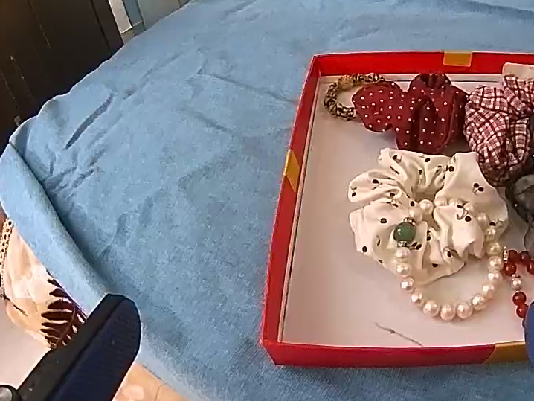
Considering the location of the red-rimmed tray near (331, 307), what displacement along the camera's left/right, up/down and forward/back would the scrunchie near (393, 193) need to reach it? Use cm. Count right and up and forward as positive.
(-3.6, -6.3, -1.8)
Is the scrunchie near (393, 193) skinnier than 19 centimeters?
Yes
